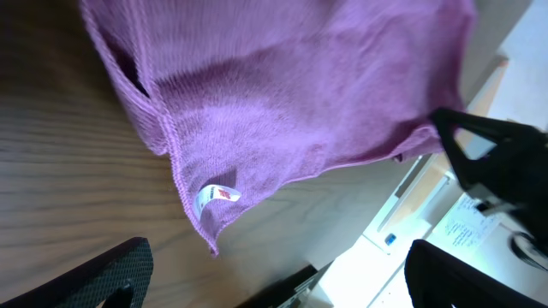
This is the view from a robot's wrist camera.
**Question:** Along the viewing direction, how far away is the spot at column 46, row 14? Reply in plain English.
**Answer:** From the viewpoint of this photo, the spot at column 46, row 14 is 8.2 cm away.

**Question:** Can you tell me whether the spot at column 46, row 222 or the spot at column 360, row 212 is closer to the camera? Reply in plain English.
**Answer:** Comparing the spot at column 46, row 222 and the spot at column 360, row 212, the smaller distance from the camera belongs to the spot at column 46, row 222.

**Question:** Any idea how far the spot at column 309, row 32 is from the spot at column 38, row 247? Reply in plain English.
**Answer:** The segment joining the spot at column 309, row 32 and the spot at column 38, row 247 has a length of 17.2 cm.

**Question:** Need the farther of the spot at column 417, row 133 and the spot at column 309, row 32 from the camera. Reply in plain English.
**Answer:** In this photo, of the spot at column 417, row 133 and the spot at column 309, row 32, the more distant one is the spot at column 417, row 133.

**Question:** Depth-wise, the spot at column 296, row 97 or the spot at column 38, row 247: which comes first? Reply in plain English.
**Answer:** From the camera's viewpoint, the closer of the spot at column 296, row 97 and the spot at column 38, row 247 is the spot at column 38, row 247.

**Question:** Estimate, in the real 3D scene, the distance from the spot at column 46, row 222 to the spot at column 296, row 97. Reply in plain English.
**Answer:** The distance separating the spot at column 46, row 222 and the spot at column 296, row 97 is roughly 14.2 cm.

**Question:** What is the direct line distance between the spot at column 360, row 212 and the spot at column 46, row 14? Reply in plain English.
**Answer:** A string stretched from the spot at column 360, row 212 to the spot at column 46, row 14 would measure 65.5 cm.

